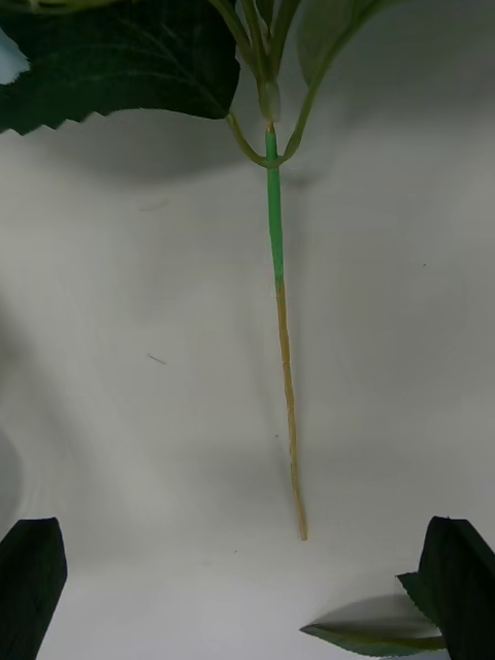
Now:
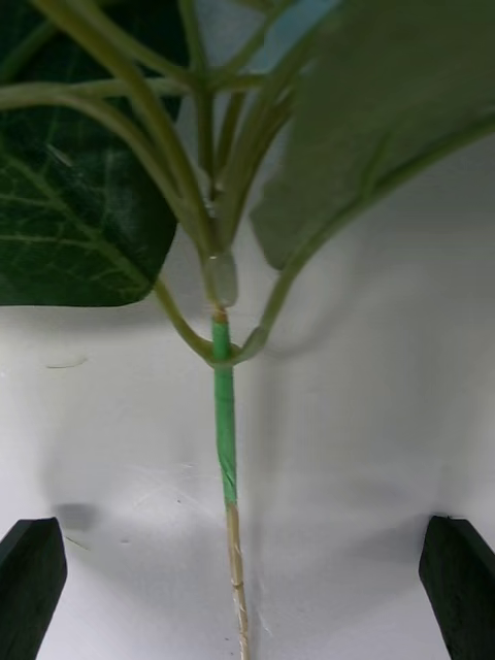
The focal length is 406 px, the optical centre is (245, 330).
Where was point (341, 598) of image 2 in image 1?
[357, 384]
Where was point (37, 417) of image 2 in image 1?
[131, 251]
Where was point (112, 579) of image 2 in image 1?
[187, 388]
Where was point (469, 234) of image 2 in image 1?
[423, 76]
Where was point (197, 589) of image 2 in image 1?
[250, 389]
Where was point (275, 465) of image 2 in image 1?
[303, 272]
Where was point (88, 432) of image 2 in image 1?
[167, 260]
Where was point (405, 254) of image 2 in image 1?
[381, 95]
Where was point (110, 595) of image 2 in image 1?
[185, 403]
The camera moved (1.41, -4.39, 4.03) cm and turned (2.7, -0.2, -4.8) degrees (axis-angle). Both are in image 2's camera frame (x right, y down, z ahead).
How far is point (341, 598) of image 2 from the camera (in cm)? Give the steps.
Same point in image 1: (357, 384)
Lens distortion: small
Corrected for the turn = (357, 384) rotated by (-2.7, 0.2, 4.8) degrees = (354, 413)
Disparity in y = 413 − 598 = -185 px
Pixels from centre = 413 − 330 = 83 px
Depth = (focal length × move down − pixels from centre × move ahead) ÷ disparity = (406 × (-4.39) − 83 × 4.03) ÷ (-185) = (-1782.34 − 334.49) ÷ (-185) = -2116.83 ÷ (-185) = 11.4 cm
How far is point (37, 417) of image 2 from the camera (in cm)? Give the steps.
Same point in image 1: (131, 251)
Lens distortion: small
Corrected for the turn = (131, 251) rotated by (-2.7, 0.2, 4.8) degrees = (140, 262)
Disparity in y = 262 − 417 = -155 px
Pixels from centre = 262 − 330 = -68 px
Depth = (focal length × move down − pixels from centre × move ahead) ÷ disparity = (406 × (-4.39) − (-68) × 4.03) ÷ (-155) = (-1782.34 − (-274.04)) ÷ (-155) = -1508.3 ÷ (-155) = 9.7 cm
